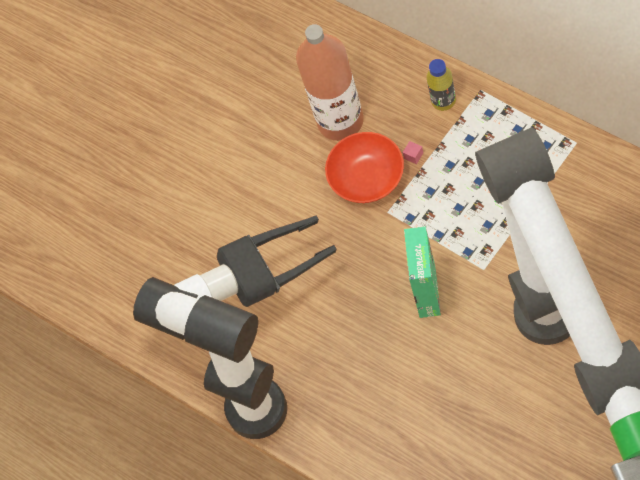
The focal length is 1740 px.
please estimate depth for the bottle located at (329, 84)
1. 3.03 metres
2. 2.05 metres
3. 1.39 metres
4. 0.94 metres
1

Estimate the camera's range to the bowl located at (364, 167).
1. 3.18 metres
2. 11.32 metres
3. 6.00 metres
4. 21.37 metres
1

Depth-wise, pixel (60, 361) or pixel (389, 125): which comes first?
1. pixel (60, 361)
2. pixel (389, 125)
2

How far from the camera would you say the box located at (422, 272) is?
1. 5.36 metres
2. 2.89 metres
2

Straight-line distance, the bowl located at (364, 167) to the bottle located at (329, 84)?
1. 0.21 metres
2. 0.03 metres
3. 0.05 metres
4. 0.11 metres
1

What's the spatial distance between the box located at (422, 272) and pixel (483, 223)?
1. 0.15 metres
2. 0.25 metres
2

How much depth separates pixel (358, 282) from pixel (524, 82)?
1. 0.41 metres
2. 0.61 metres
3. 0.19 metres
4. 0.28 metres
2

